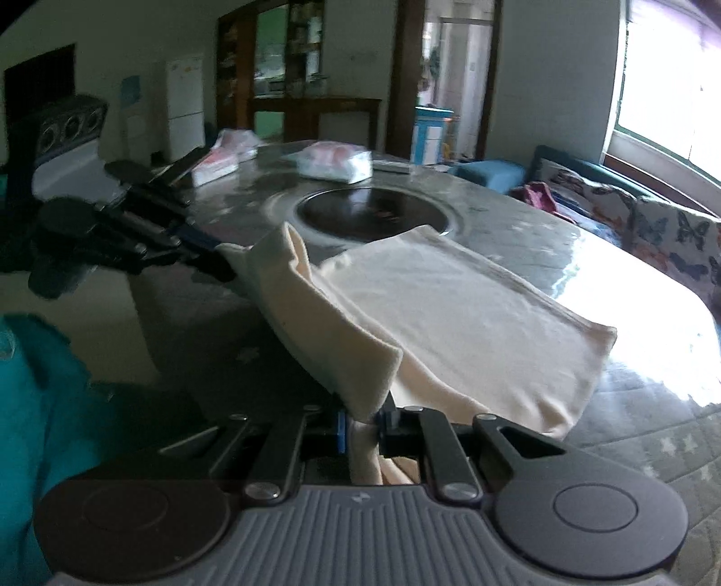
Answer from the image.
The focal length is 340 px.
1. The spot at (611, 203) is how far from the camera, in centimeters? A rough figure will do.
134 centimetres
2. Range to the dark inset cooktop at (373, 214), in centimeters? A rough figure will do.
49 centimetres
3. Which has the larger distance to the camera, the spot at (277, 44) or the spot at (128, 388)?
the spot at (277, 44)
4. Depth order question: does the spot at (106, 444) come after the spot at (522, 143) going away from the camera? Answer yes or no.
no
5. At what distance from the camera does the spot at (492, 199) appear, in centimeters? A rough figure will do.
61 centimetres
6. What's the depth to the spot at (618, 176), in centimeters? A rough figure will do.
135 centimetres
